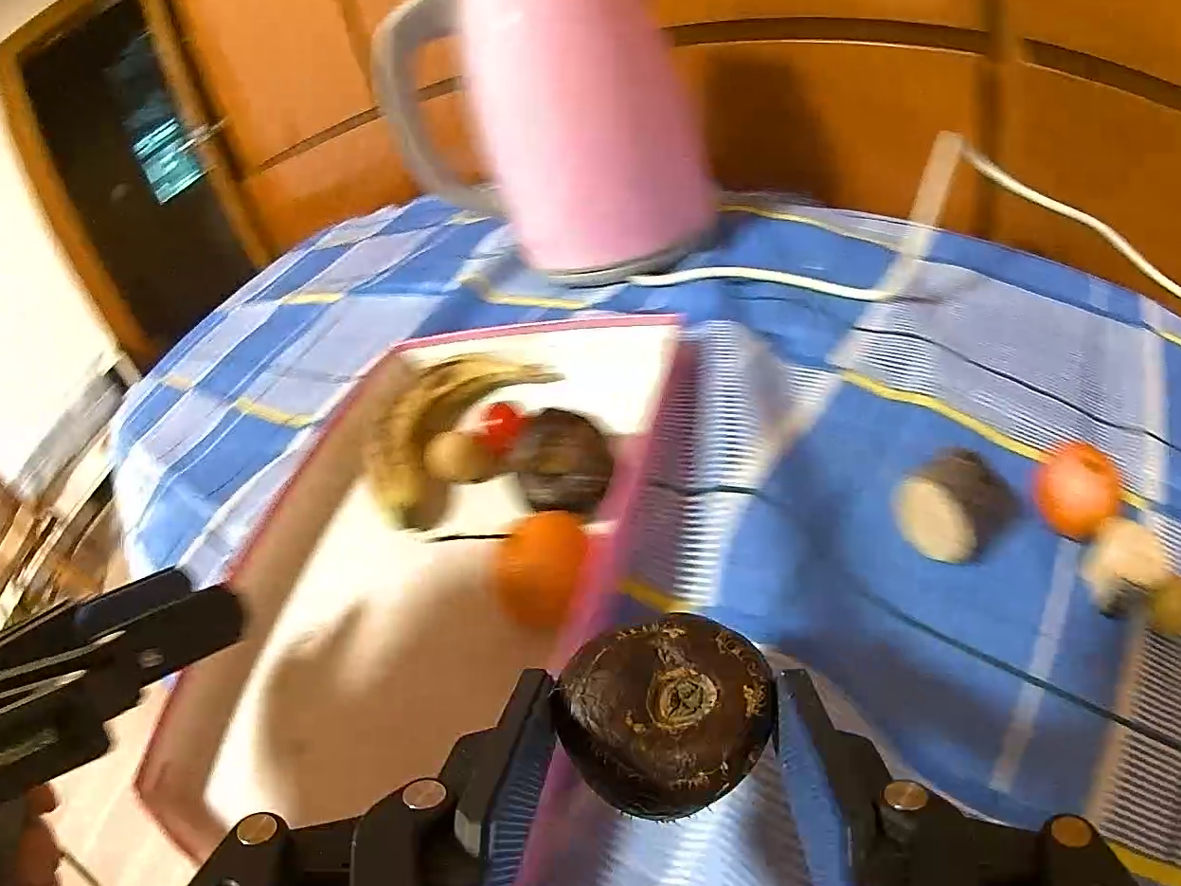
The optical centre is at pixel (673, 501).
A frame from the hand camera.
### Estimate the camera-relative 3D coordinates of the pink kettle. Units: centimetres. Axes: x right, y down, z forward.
(-4.4, -23.0, 28.6)

